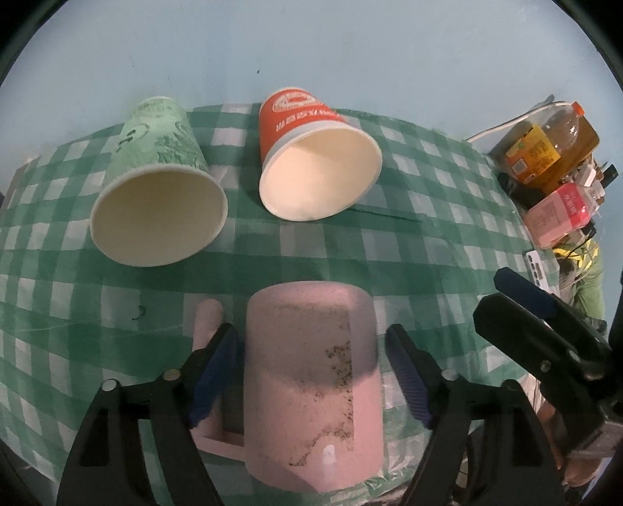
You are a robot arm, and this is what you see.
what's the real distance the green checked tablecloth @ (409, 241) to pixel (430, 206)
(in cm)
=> 7.0cm.
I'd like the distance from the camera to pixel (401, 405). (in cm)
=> 15.6cm.
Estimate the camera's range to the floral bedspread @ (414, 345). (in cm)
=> Not found.
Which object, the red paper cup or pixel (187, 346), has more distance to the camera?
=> The red paper cup.
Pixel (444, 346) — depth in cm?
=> 18.4cm.
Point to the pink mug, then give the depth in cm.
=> (311, 382), 8.3cm
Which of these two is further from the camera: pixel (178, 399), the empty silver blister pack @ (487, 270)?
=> Not in the image.
